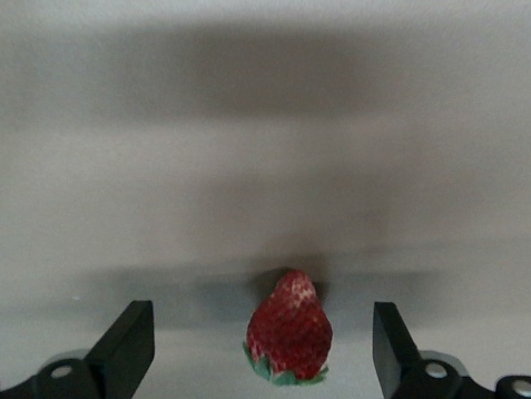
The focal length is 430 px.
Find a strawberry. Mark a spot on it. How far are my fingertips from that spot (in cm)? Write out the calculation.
Where the fingertips would meet: pixel (263, 316), depth: about 16.4 cm
Strawberry: pixel (288, 343), depth: about 13.7 cm
Ahead = object depth - fingertip depth = 13.7 - 16.4 = -2.7 cm
Right of the fingertips: about 1.0 cm
Down from the fingertips: about -0.1 cm
Straight-line distance = sqrt(ahead^2 + right^2 + down^2) = sqrt((-2.7)^2 + 1.0^2 + (-0.1)^2) = 2.9 cm
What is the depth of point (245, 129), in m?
0.139
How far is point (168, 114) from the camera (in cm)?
13.6
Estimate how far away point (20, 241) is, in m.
0.151
